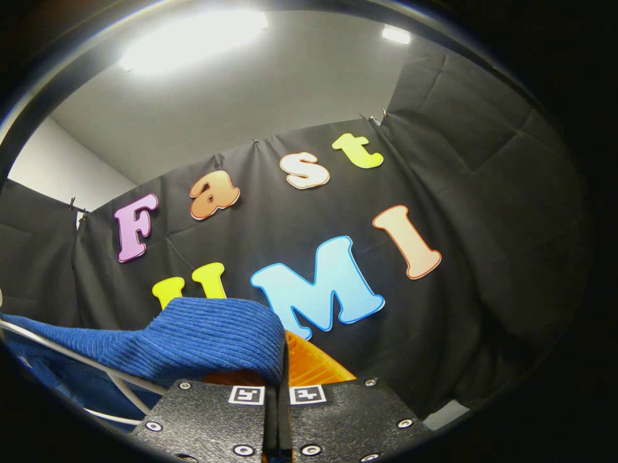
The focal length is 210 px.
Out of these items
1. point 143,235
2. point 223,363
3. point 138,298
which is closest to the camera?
point 223,363

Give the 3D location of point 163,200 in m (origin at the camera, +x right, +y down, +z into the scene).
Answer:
(-0.680, -0.177, 0.798)

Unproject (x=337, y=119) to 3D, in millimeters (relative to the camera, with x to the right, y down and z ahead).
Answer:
(455, -1762, 2480)

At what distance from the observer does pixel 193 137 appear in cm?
181.6

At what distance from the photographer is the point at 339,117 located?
2452mm

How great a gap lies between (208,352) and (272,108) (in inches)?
98.48

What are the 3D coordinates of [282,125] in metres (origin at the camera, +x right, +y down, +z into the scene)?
(-0.273, -1.508, 2.272)

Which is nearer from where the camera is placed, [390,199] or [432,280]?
[432,280]

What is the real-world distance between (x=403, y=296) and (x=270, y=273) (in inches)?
19.08

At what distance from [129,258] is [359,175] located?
1118mm

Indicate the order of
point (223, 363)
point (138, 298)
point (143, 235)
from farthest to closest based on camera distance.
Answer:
point (143, 235), point (138, 298), point (223, 363)

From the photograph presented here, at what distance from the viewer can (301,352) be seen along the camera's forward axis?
112 millimetres

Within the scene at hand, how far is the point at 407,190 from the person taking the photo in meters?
0.845

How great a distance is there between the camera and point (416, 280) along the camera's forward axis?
68.1cm

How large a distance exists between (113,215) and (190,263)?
61.2cm

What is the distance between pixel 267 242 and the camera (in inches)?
28.76

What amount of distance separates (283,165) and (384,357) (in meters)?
0.963

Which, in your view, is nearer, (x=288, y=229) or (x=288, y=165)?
(x=288, y=229)

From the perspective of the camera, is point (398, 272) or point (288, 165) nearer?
point (398, 272)

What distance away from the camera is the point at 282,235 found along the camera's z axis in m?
0.744

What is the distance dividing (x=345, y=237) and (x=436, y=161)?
0.564 meters

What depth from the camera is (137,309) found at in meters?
0.557

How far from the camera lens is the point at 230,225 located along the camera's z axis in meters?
0.769
